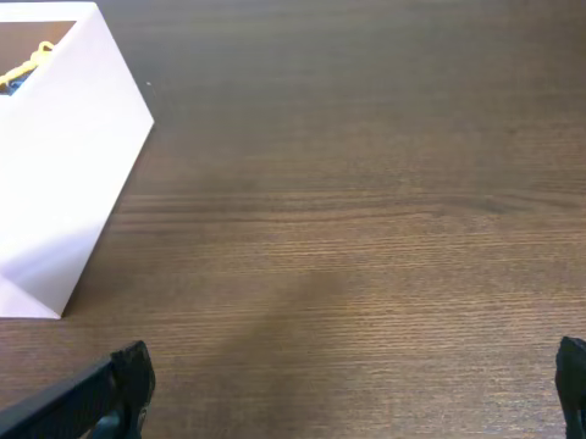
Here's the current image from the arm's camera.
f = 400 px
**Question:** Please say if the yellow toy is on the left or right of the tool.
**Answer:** left

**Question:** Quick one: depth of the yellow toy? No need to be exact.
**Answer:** approximately 0.26 m

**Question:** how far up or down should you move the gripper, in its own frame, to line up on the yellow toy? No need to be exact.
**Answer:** 0.05 m up

